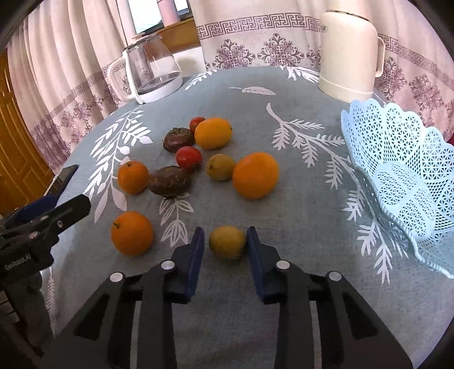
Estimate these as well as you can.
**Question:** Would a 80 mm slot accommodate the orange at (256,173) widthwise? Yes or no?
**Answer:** yes

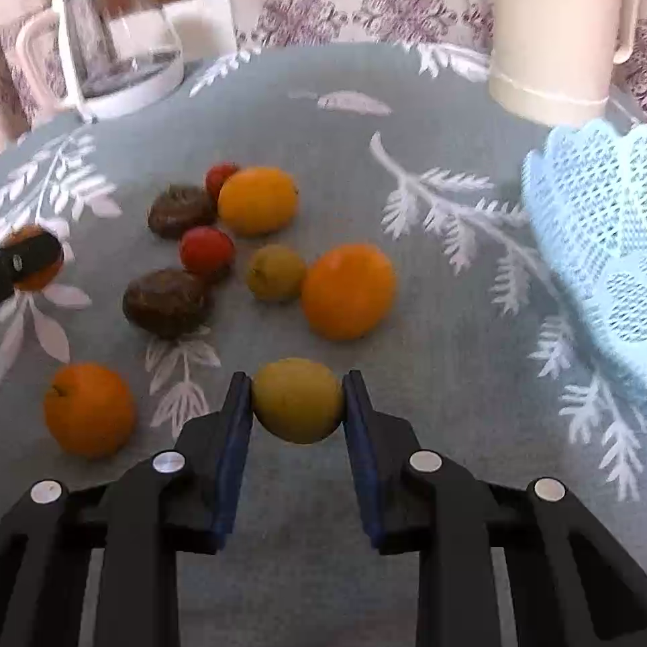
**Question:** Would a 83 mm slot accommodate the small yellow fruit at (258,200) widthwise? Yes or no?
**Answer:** yes

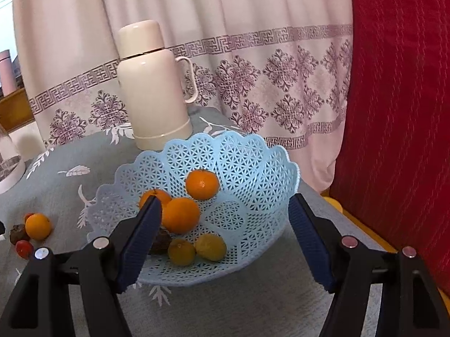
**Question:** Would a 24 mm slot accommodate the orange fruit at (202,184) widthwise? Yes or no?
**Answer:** no

